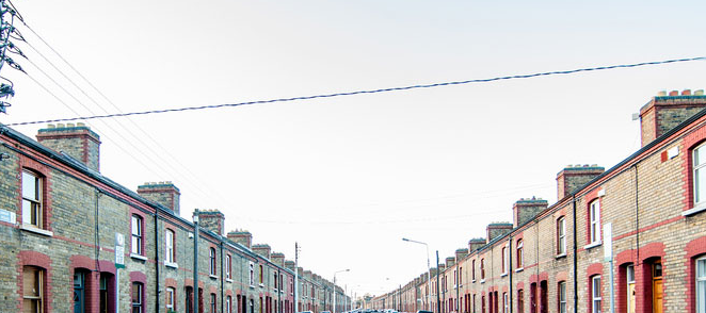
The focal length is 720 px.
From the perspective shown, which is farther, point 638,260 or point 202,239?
point 202,239

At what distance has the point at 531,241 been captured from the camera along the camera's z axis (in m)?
36.0

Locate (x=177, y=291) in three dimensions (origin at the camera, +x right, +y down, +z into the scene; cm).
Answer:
(-775, 595, 3117)

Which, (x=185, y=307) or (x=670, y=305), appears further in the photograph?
(x=185, y=307)

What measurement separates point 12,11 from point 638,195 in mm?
17165

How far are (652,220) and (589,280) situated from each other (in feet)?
20.7

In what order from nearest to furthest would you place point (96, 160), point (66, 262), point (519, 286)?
point (66, 262), point (96, 160), point (519, 286)

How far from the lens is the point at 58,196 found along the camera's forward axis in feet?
64.9

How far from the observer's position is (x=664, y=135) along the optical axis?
19.1 m

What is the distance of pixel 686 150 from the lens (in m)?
17.9

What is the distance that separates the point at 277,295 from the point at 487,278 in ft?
75.6

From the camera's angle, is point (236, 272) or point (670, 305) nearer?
point (670, 305)

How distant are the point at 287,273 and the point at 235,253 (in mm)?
27337

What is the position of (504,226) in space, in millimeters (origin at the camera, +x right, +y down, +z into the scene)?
(10147, 4701, 48520)

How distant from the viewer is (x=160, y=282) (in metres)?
28.5

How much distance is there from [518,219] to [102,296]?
25.1 metres

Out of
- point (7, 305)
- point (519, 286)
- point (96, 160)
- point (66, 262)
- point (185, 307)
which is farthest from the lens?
point (519, 286)

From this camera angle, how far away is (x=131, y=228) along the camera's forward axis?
2596 cm

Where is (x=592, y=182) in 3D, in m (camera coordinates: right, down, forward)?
(8.53, 0.95, 26.08)

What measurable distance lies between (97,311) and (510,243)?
25.6 meters

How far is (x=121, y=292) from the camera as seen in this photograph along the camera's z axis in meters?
24.2

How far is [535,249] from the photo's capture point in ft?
115

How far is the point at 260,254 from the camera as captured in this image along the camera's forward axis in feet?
199
